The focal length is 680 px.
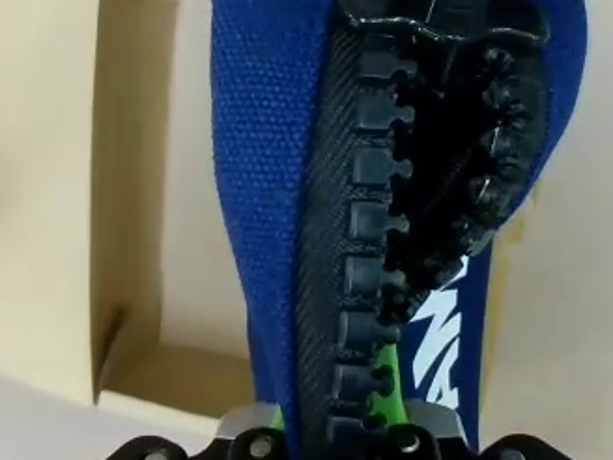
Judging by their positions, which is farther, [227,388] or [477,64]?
[227,388]

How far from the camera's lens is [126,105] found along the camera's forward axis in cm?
30.8

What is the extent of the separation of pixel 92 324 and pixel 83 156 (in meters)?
0.08

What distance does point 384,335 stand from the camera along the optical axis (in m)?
0.11

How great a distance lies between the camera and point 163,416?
12.09 inches

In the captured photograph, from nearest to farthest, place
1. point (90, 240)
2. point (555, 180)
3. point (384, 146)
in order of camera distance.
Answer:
point (384, 146) < point (90, 240) < point (555, 180)

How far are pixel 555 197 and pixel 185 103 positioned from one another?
20.3 centimetres

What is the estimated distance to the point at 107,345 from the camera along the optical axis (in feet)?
1.07

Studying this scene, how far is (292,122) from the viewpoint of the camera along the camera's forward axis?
3.94 inches

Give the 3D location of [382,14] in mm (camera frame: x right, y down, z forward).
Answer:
(12, -32, 98)

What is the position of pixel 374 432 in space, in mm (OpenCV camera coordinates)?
(11, 34, 109)

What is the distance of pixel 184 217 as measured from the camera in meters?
0.38

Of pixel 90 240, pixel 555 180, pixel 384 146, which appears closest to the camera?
pixel 384 146

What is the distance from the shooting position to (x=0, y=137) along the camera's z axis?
0.978 feet

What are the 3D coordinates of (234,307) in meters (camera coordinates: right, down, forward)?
(-0.041, 0.045, 0.384)

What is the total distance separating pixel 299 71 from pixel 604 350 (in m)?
0.32

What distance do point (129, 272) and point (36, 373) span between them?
0.240 feet

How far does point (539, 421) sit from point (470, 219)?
0.31 m

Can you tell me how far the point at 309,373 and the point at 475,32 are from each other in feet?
0.20

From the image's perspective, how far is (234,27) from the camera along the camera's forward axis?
104 mm

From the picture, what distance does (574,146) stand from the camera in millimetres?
328

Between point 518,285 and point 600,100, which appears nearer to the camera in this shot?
point 600,100

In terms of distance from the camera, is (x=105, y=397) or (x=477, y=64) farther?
(x=105, y=397)
